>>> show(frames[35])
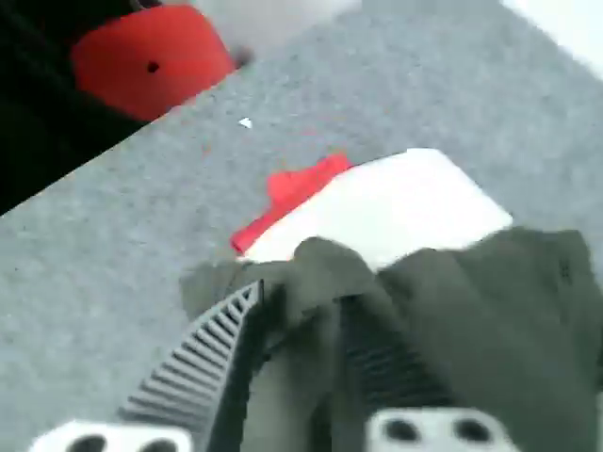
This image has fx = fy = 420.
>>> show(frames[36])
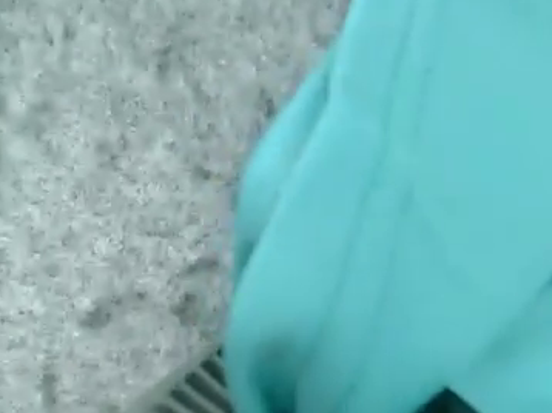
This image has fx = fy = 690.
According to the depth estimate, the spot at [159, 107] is 0.19 m from the camera.
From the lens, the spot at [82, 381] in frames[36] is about 0.21 m away.
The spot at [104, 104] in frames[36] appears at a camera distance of 0.19 m.
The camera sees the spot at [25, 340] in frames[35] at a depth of 0.30 m.
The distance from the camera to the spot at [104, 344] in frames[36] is 0.21 m.
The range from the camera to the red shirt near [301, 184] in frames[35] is 0.34 m.
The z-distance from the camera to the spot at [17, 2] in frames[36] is 0.18 m.
